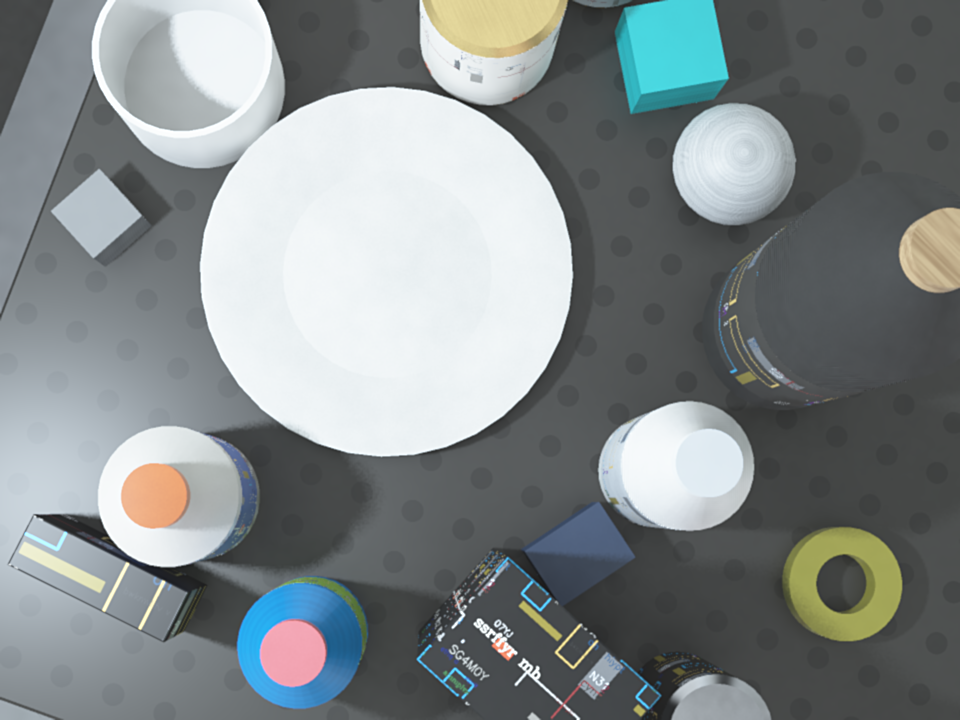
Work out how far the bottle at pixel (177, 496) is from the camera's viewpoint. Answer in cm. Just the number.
79.0
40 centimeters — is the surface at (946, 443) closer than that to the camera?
no
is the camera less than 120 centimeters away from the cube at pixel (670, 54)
yes
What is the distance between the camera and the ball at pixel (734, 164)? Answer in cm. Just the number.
90.0
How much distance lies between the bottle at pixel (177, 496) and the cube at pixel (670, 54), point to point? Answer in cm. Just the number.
35.3
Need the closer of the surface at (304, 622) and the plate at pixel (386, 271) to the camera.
surface at (304, 622)
